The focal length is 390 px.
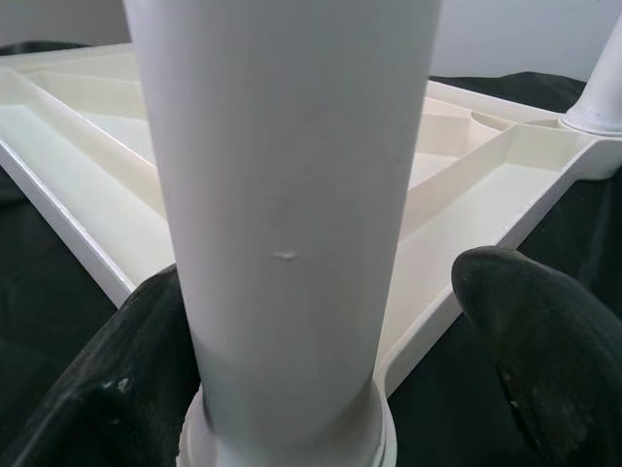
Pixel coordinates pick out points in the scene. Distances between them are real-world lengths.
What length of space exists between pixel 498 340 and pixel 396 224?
1.44 inches

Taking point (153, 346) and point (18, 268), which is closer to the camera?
point (153, 346)

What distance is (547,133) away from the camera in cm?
26.6

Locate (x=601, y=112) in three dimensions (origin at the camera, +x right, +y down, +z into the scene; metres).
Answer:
(0.192, -0.077, 0.262)

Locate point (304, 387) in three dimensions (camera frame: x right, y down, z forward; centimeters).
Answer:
(-0.1, 2.6, 6.4)

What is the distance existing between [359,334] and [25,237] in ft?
0.64

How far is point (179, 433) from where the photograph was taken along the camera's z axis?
0.07 m

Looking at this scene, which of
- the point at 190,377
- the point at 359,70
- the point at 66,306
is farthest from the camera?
the point at 66,306

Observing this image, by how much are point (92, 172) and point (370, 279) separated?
215 mm

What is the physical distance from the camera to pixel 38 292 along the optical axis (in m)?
0.17

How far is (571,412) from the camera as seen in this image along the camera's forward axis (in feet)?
0.20

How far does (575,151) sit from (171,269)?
0.920 ft

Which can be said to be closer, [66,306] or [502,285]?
[502,285]

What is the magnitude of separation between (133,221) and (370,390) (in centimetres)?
15.6

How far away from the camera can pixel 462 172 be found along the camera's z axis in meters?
0.24

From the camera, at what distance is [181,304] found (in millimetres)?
67

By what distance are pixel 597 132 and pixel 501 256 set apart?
0.24 metres

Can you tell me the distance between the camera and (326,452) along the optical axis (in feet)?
0.24

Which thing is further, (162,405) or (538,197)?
(538,197)

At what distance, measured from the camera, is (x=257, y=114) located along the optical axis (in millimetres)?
47

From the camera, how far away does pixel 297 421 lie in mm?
67

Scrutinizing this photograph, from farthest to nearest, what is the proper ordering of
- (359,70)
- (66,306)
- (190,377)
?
(66,306)
(190,377)
(359,70)

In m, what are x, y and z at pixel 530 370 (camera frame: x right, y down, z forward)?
(0.038, 0.024, 0.068)
